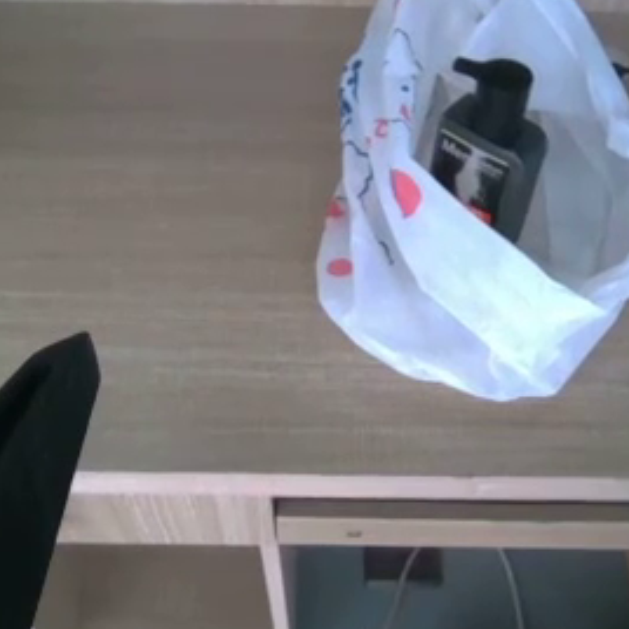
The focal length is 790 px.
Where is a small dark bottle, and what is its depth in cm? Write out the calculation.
Pixel: (491, 141)
Edges: (438, 131), (543, 158)
Span in the image = sqrt((543 - 438)^2 + (158 - 131)^2) = 108 px
Physical span: about 6.2 cm
Distance = focal length * physical span / span in the image = 790 * 6.2 / 108 = 45.4 cm
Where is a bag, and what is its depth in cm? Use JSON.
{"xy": [479, 313], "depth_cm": 41.1}
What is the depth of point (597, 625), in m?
1.07
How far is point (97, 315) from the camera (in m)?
0.49
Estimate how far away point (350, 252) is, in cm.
45.7
